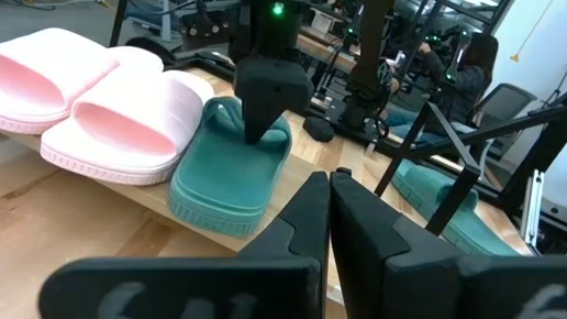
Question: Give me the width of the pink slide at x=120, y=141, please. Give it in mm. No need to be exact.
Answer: 95

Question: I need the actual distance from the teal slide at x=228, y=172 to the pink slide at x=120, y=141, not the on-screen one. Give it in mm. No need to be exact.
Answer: 91

